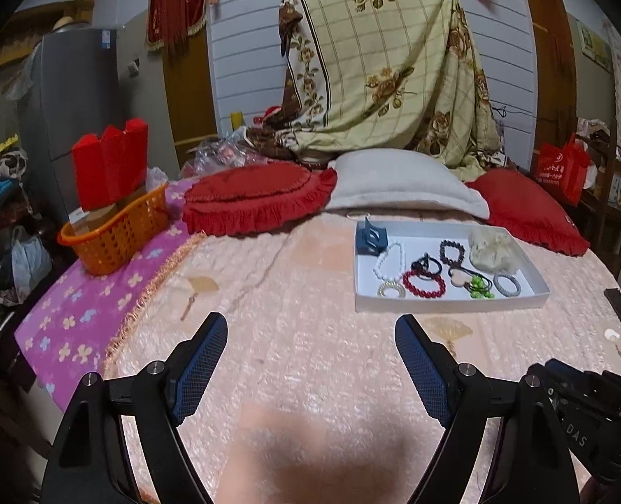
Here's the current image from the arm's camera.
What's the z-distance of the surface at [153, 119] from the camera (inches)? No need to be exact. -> In this image, the depth of the surface at [153, 119] is roughly 49in.
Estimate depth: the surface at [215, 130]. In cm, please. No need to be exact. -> Along the camera's viewing axis, the surface at [215, 130] is 125cm out.
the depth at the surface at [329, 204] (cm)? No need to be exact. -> The distance from the camera to the surface at [329, 204] is 56cm.
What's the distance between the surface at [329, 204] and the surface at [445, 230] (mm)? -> The surface at [329, 204] and the surface at [445, 230] sit about 261mm from each other.
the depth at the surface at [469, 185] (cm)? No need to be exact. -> The surface at [469, 185] lies at roughly 68cm from the camera.
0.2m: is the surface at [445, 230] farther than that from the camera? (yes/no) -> Yes.
